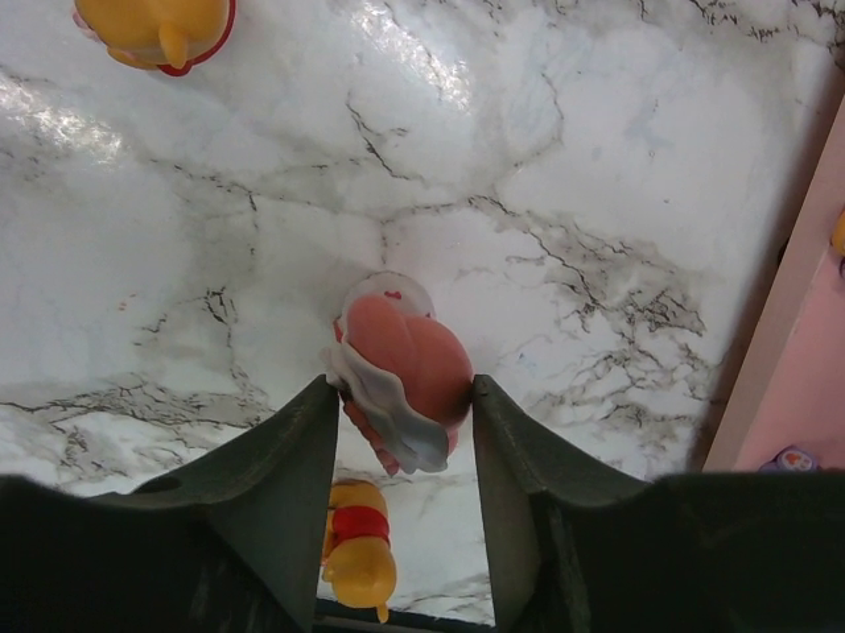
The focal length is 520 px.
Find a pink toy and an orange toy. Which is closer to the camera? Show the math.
Pink toy: pixel (400, 369), depth: about 13.3 cm
Orange toy: pixel (359, 567), depth: about 18.6 cm
Compare the depths: 13.3 < 18.6
Closer: pink toy
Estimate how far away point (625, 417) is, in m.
0.25
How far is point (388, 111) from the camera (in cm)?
15.0
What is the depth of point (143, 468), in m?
0.19
